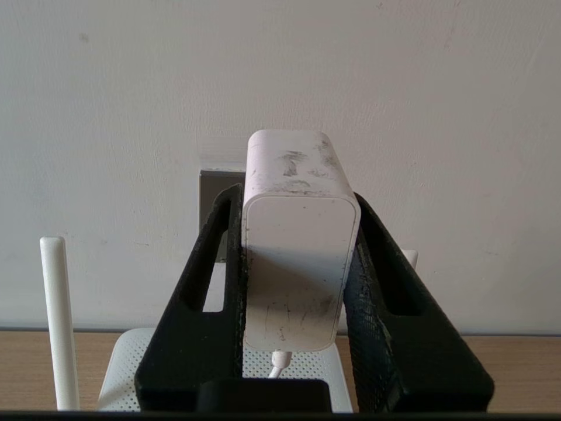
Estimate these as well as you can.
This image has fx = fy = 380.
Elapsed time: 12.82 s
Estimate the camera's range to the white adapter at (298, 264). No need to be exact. 10 cm
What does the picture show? A black gripper holds a scuffed white power adapter in front of a pale wall, with a white device with antennas on a wooden surface behind it.
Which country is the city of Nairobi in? Nairobi is in Kenya.
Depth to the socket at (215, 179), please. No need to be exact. 29 cm
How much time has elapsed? 12.82 seconds have elapsed.
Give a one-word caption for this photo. Adapter
